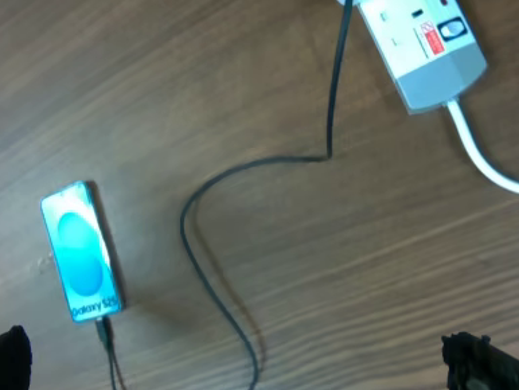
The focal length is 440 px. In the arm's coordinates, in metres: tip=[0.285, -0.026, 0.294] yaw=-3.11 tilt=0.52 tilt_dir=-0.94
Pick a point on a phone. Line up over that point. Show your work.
Phone: at (81, 254)
Where the gripper would land: (347, 233)
Error right in the picture ≈ -0.284 m
Error up in the picture ≈ -0.033 m
Picture right, in the arm's axes = (cos(yaw), sin(yaw)) = (cos(-3.11), sin(-3.11)) = (-1.000, -0.032)
Picture up, in the arm's axes = (-sin(yaw), cos(yaw)) = (0.032, -1.000)
Move = error right × picture right + error up × picture up = -0.284 × (-1.000, -0.032) + (-0.033) × (0.032, -1.000) = (0.283, 0.042) m
New position = tip + move = (0.285, -0.026) + (0.283, 0.042) = (0.568, 0.016) m
Length of the move = √(0.283² + 0.042²) = 0.286 m
Lined up before the move (within 0.02 m)? 0.286 ≥ 0.02, so no
